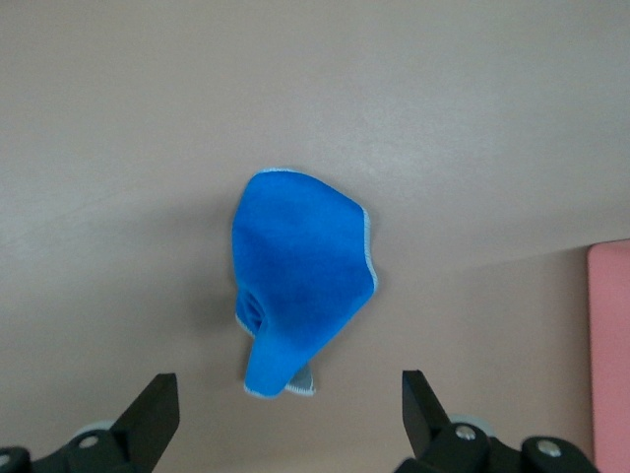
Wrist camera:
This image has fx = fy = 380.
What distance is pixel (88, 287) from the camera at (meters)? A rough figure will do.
0.40 m
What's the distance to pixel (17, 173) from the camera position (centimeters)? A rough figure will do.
39 cm
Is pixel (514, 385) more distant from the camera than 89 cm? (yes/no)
no
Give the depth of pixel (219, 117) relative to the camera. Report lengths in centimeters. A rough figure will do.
38 cm
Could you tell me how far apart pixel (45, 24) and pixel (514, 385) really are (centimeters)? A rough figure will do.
61 cm
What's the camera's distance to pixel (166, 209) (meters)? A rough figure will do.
0.39 m
